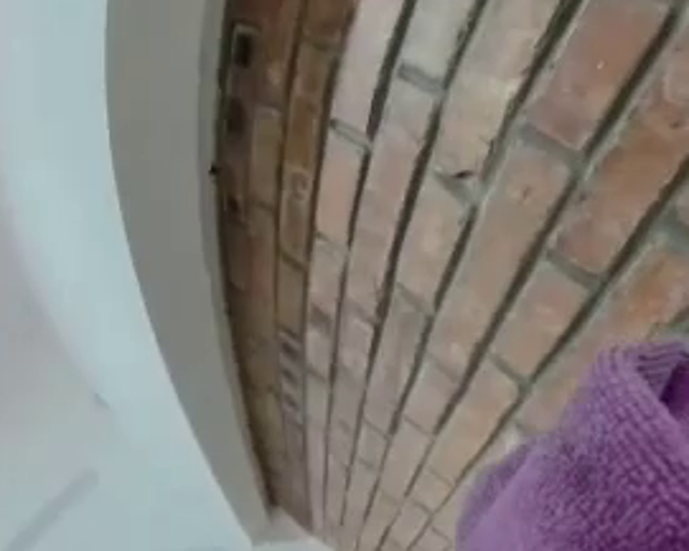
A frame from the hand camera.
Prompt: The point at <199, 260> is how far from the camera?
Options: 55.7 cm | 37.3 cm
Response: 55.7 cm

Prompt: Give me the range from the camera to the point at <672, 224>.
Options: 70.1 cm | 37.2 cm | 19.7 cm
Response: 19.7 cm

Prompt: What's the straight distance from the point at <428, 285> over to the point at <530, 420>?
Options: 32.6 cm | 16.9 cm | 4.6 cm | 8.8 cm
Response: 16.9 cm

